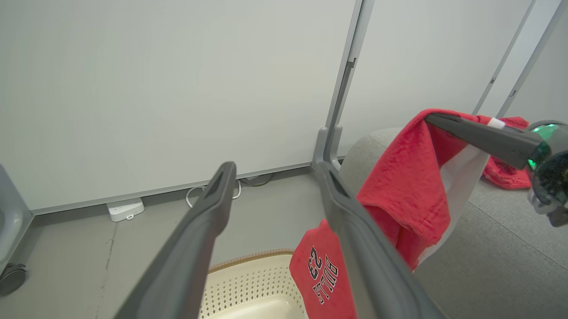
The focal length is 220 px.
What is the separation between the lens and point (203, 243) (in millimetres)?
67

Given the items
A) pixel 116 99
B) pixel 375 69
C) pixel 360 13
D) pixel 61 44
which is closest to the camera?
pixel 61 44

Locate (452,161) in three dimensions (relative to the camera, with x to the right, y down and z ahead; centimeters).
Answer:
(15.1, 0.7, 18.8)

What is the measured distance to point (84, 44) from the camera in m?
0.43

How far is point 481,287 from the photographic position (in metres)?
0.34

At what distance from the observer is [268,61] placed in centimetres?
62.4

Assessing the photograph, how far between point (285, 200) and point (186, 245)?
77.4 centimetres

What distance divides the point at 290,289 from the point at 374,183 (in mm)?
405

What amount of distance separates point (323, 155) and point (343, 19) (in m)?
0.51

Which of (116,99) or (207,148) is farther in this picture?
(207,148)

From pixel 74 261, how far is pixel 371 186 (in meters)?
0.74

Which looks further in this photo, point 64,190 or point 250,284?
point 64,190

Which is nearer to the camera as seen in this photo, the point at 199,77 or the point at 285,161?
the point at 199,77

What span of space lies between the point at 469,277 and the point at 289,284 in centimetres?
34.4

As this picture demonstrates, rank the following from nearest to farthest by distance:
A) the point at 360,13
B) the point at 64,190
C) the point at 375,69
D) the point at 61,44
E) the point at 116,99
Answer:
the point at 61,44 < the point at 116,99 < the point at 64,190 < the point at 360,13 < the point at 375,69

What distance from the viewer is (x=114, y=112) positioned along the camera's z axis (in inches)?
20.46

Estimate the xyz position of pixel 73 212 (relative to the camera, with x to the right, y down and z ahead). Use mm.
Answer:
(-659, 185, 653)

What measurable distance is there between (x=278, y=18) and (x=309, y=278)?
60.7 centimetres

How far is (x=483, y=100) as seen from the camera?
4.125ft

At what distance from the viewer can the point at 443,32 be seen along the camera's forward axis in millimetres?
848

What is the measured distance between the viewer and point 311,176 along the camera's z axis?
973mm

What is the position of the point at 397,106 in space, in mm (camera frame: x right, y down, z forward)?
(521, -215, 975)

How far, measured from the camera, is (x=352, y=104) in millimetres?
860
